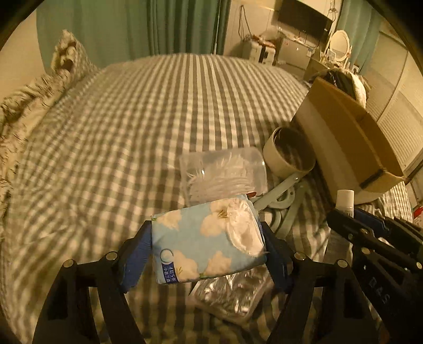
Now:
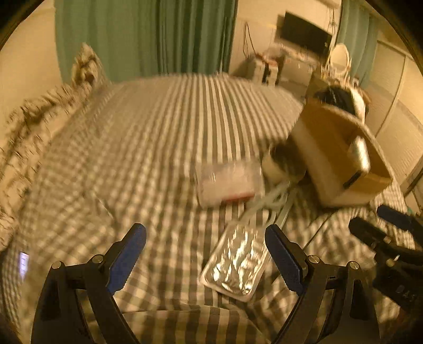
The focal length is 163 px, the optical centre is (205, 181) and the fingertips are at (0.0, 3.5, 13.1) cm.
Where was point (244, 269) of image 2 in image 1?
[241, 289]
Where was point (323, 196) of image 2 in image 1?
[335, 194]
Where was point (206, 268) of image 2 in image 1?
[196, 286]
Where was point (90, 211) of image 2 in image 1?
[61, 220]
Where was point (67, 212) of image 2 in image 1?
[39, 222]
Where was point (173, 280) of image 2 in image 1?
[157, 302]
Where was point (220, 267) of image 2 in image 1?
[213, 287]
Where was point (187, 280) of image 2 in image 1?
[173, 301]
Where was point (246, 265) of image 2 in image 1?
[244, 285]
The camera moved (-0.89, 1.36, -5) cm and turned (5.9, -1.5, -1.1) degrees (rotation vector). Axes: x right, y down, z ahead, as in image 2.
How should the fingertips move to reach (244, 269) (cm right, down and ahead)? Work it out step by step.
Match in image 1: (241, 289)
Lens distortion: too large to triangulate
Depth ≈ 17.7 cm
Right of the camera ≈ 4.8 cm
Down from the camera ≈ 10.9 cm
From the fingertips = (right, down, depth) − fingertips = (4.8, 10.9, 17.7) − (0.0, 3.5, 13.1) = (4.8, 7.4, 4.6) cm
Is that point where the fingertips would close? no
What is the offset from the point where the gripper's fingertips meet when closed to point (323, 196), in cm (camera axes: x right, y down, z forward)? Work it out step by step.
Match in image 1: (335, 194)
Lens distortion: too large to triangulate
Depth ≈ 20.9 cm
Right of the camera ≈ 18.8 cm
Down from the camera ≈ 2.5 cm
From the fingertips = (right, down, depth) − fingertips = (18.8, 2.5, 20.9) − (0.0, 3.5, 13.1) = (18.8, -1.0, 7.8) cm
Is that point where the fingertips would close? no
